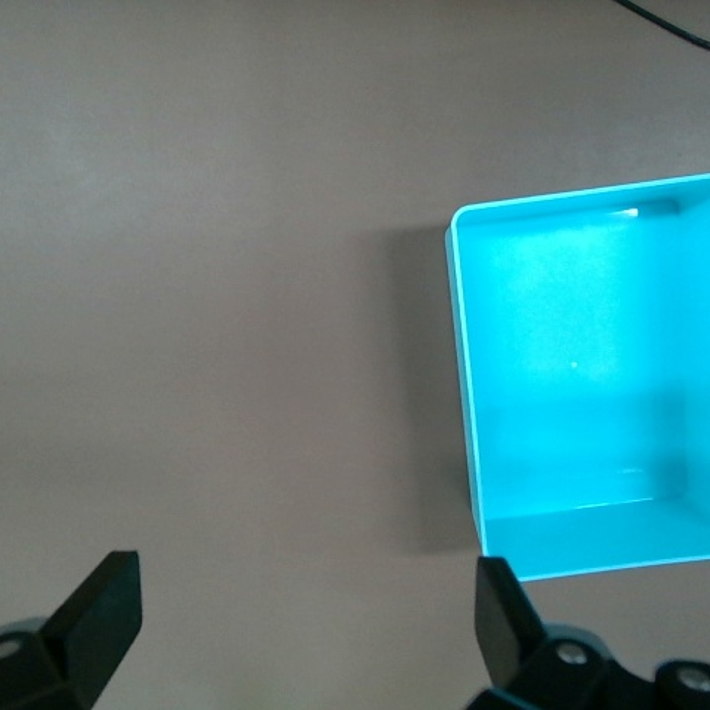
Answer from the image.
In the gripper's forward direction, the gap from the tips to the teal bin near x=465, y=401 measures 364 mm.
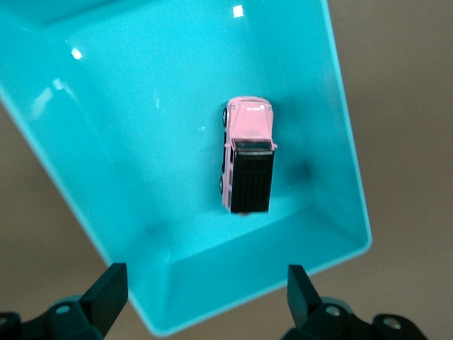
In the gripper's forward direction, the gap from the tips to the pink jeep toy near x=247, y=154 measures 115 mm.
